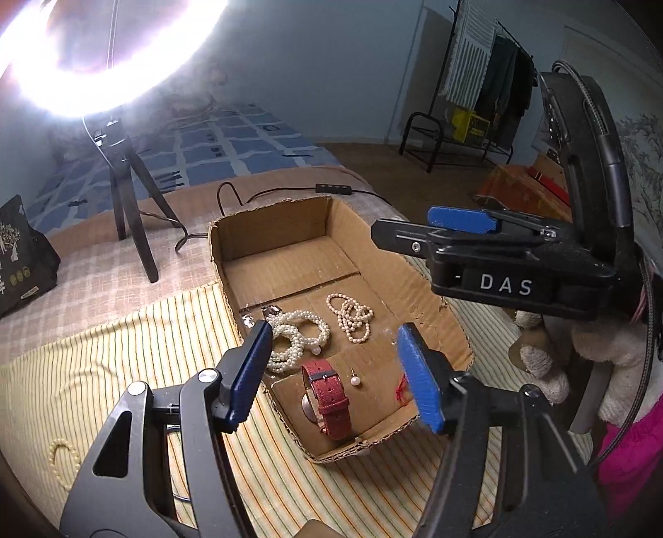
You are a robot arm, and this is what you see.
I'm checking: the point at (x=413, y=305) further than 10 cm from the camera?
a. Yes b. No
a

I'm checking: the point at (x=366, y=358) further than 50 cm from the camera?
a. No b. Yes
a

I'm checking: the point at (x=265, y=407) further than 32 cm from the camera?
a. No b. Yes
a

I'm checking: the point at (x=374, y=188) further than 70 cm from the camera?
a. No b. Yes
b

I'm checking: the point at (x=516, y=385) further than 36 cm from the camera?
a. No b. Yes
a

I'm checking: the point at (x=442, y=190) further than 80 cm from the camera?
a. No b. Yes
b

